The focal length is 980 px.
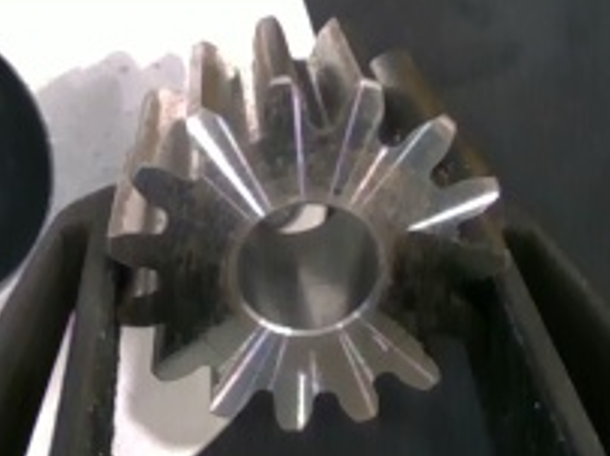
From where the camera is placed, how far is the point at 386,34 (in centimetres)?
15.7

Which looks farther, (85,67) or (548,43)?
(548,43)

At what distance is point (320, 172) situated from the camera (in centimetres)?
10.3

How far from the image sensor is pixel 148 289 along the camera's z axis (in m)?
0.107

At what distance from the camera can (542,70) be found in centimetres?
16.3

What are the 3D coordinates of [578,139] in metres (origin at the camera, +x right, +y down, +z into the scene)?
(0.044, -0.014, 0.167)

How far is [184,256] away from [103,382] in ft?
0.058

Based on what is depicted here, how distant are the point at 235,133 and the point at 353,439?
9.0 cm

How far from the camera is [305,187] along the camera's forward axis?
10.3 cm

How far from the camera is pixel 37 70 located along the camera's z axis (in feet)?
0.455

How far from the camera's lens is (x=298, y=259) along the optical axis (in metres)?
0.108

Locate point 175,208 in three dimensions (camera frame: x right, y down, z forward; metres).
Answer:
(-0.014, -0.002, 0.104)

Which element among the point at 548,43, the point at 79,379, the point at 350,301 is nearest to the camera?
the point at 79,379

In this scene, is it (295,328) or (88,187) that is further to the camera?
(88,187)

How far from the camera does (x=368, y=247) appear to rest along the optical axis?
106mm

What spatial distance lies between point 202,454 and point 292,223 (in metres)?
0.079

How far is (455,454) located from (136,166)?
0.102 meters

